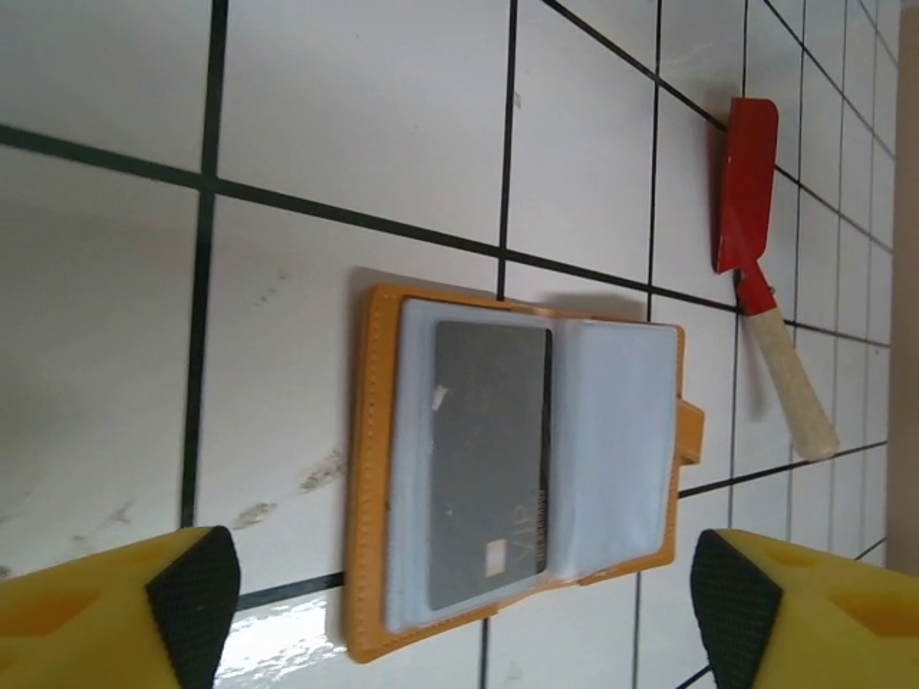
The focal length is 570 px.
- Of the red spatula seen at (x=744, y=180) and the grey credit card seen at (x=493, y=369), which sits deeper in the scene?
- The red spatula.
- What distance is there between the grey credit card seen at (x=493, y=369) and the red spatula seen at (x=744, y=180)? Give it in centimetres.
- Approx. 21.7 centimetres.
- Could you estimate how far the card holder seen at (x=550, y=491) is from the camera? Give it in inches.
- Approx. 8.0 inches.
